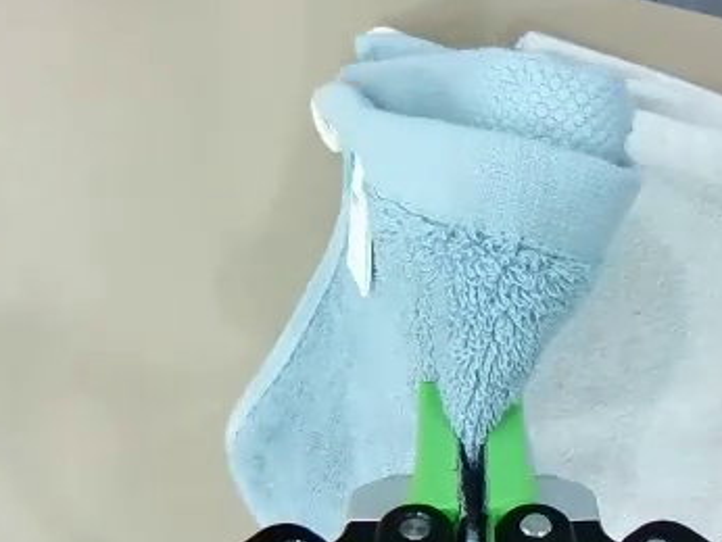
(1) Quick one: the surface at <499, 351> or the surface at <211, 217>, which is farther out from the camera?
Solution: the surface at <211, 217>
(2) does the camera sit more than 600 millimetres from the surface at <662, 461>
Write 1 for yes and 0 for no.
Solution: 0
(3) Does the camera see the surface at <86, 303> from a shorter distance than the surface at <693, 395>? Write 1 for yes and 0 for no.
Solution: 0
